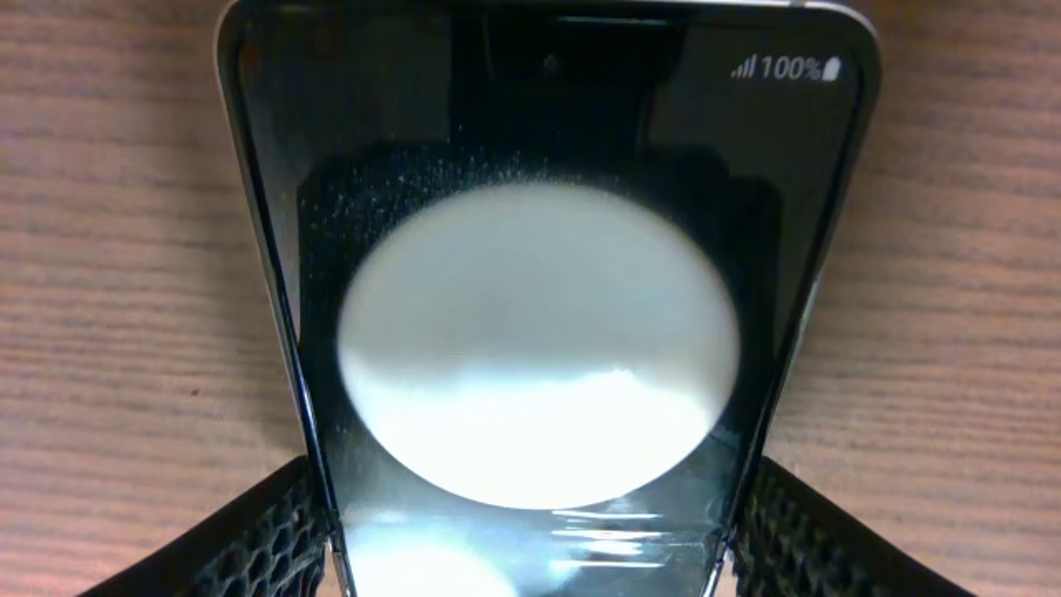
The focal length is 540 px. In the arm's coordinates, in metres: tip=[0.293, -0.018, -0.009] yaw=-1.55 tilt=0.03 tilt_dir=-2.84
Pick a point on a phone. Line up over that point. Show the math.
Phone: pixel (687, 106)
Where the gripper would land: (529, 489)
Offset right in the picture ≈ 0.016 m
Offset up in the picture ≈ 0.066 m
Picture right, in the arm's axes = (cos(yaw), sin(yaw)) = (cos(-1.55), sin(-1.55)) = (0.021, -1.000)
Picture up, in the arm's axes = (-sin(yaw), cos(yaw)) = (1.000, 0.021)
Move = offset right * picture right + offset up * picture up = 0.016 * (0.021, -1.000) + 0.066 * (1.000, 0.021) = (0.066, -0.015) m
Goal = tip + move = (0.293, -0.018) + (0.066, -0.015) = (0.359, -0.033) m
Length of the move = sqrt(0.066^2 + (-0.015)^2) = 0.068 m
Lined up already (within 0.02 m)? 0.068 >= 0.02, so no
